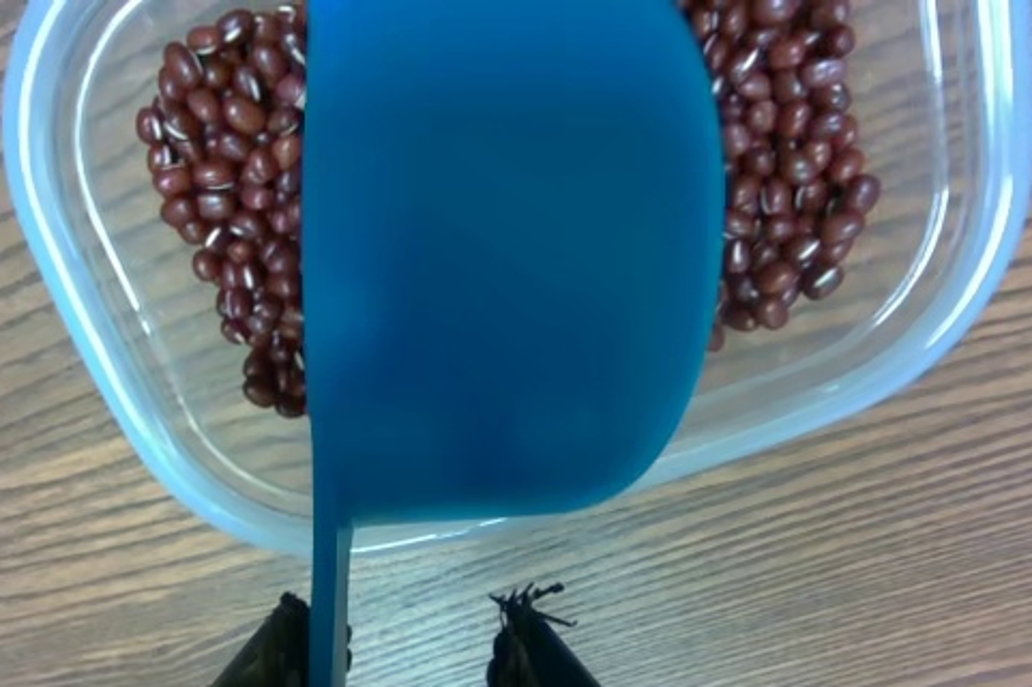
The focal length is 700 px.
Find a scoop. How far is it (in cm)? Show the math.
Position in the image: (518, 174)
Edges: (310, 385), (694, 385)
Size in pixels = 694 - 310 = 384 px
Real size ≈ 6.6 cm
Distance = focal length * real size / size in pixels = 700 * 6.6 / 384 = 12.0 cm
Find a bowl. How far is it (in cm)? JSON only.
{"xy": [940, 63], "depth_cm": 17.2}
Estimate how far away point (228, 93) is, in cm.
13.7
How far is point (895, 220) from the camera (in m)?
0.184
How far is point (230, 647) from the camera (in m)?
0.227
